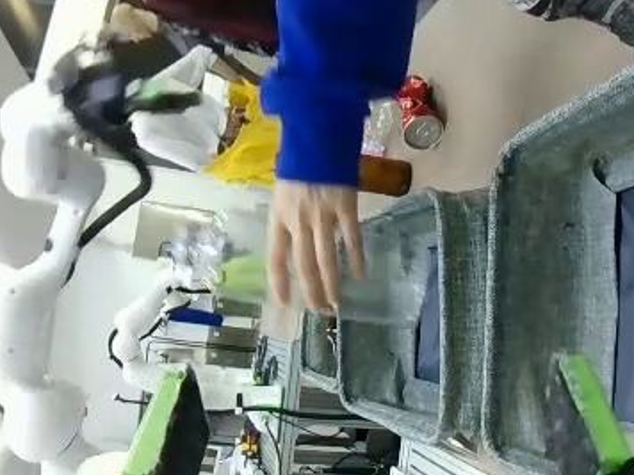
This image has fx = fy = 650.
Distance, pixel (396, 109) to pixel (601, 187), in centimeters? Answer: 61.9 centimeters
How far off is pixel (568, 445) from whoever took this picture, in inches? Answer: 4.9 inches
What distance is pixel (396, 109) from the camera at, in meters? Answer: 1.020 meters
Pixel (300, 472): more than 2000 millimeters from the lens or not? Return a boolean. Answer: true
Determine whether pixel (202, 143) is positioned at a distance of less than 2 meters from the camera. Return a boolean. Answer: false
